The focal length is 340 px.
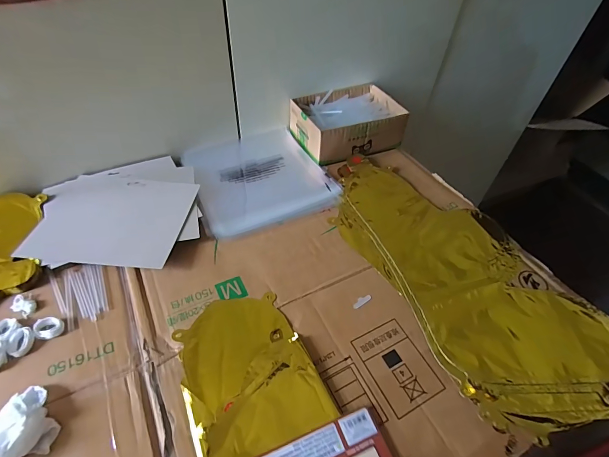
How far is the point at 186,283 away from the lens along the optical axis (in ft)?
1.42

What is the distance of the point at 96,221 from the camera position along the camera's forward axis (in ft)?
1.59

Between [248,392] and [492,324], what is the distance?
1.003ft

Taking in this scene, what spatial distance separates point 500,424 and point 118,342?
416mm

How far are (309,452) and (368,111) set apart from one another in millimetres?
558

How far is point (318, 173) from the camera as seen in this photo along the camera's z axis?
0.58m

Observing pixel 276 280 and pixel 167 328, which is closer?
pixel 167 328

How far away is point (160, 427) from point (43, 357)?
6.20 inches

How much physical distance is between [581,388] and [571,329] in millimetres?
72

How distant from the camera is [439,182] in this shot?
60.6 cm

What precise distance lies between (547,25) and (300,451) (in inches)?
49.72

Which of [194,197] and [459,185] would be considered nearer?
[194,197]

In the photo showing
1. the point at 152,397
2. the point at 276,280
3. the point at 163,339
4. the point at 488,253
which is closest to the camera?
the point at 152,397

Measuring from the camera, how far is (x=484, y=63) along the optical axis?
1.19 m

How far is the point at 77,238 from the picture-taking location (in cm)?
46.4

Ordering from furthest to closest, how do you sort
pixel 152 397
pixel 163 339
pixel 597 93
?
pixel 597 93 > pixel 163 339 > pixel 152 397

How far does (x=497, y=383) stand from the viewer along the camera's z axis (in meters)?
0.38

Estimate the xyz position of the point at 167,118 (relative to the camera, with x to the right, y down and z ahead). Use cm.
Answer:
(-27.1, -21.7, 67.2)

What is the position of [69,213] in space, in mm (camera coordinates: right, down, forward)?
(-340, -22, 493)

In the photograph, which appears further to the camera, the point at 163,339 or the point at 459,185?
the point at 459,185

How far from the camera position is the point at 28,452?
0.30 m

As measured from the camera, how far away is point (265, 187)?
55.9 cm

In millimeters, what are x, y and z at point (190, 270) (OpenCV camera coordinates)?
(-149, 55, 447)
